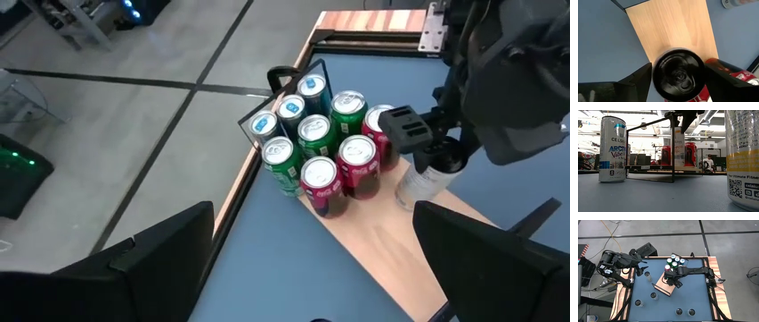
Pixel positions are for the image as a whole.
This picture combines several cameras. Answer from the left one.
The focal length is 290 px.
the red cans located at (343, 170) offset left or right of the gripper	Right 8 centimeters
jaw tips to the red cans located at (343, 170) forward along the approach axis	33 centimeters
